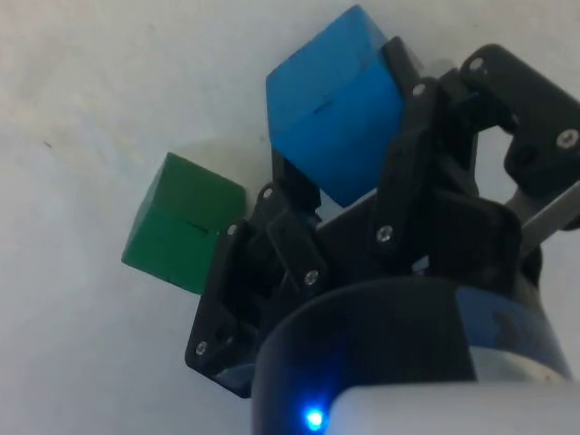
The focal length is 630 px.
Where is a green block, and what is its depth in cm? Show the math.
Position in the image: (182, 223)
Edge pixels: (159, 278), (210, 171)
Size in pixels = √((210 - 159)² + (278 - 171)²) = 119 px
Real size ≈ 6.7 cm
Depth = focal length · real size / size in pixels = 630 · 6.7 / 119 = 35.5 cm
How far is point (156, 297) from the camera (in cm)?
43.6
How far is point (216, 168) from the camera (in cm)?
36.8
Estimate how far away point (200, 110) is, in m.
0.345
